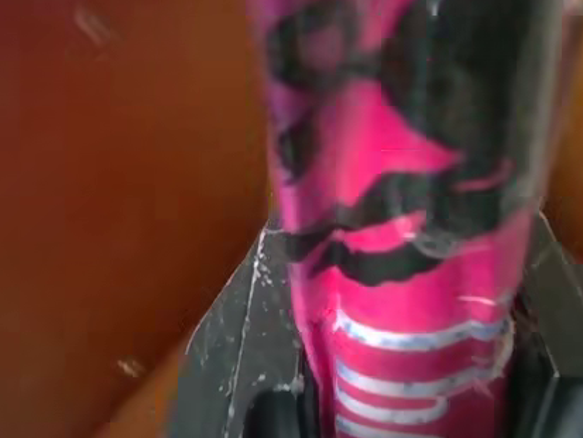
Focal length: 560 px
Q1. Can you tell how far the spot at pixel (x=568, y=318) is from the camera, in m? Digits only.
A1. 0.063

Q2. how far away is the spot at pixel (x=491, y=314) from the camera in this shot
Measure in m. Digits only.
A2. 0.056

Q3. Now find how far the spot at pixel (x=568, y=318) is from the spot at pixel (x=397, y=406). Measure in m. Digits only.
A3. 0.023

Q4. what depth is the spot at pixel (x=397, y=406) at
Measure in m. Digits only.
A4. 0.059

